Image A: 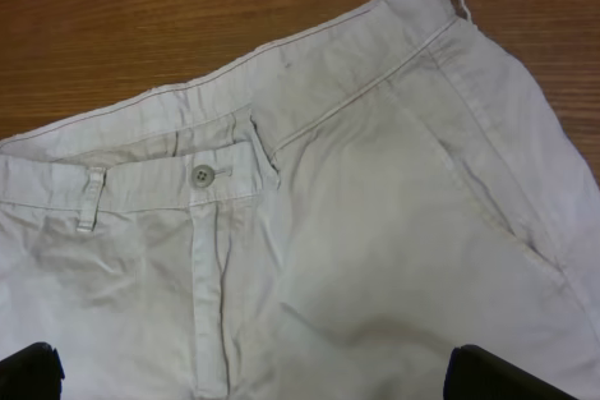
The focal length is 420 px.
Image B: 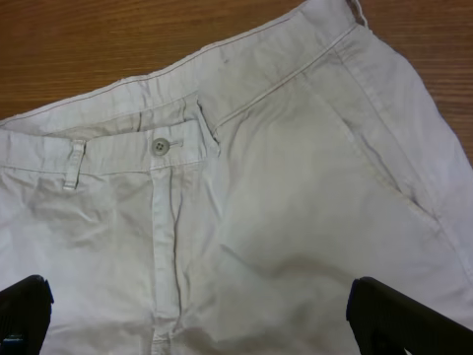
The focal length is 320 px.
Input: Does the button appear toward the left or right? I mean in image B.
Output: Left.
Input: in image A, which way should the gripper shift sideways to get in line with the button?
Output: Left.
